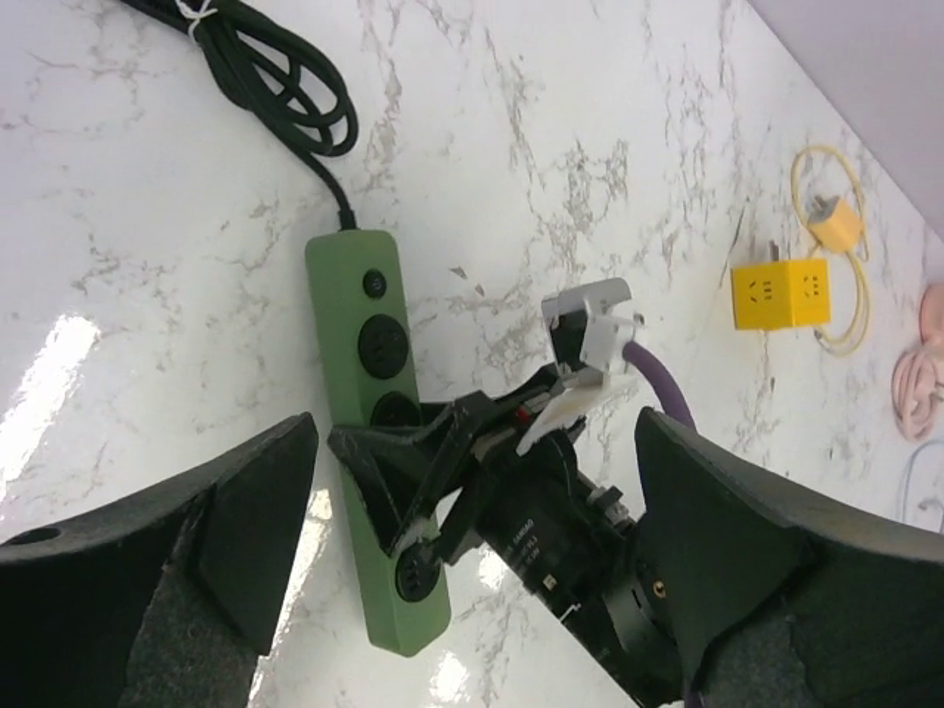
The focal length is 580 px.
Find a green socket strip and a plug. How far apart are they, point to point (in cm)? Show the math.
Green socket strip: pixel (345, 261), depth ≈ 31.8 cm
Plug: pixel (837, 227), depth ≈ 57.6 cm
Offset in the image plane ≈ 43.9 cm
Depth offset = 57.6 - 31.8 = 25.8 cm
Distance = √(offset in the image plane² + depth offset²) = √(43.9² + 25.8²) = 50.9 cm
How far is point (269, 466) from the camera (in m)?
0.12
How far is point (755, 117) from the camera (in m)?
0.56
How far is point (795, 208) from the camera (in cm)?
58.8
